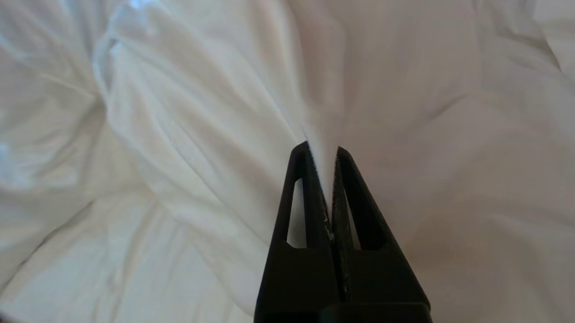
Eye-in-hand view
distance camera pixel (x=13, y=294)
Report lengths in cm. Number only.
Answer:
58
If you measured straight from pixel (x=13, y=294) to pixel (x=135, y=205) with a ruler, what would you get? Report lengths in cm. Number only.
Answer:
30
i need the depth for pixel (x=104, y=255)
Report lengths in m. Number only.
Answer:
0.51
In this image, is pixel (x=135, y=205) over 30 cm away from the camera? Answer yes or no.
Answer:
Yes.
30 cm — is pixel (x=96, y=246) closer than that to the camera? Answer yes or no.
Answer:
No.
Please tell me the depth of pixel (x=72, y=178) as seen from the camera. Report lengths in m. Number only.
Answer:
0.50
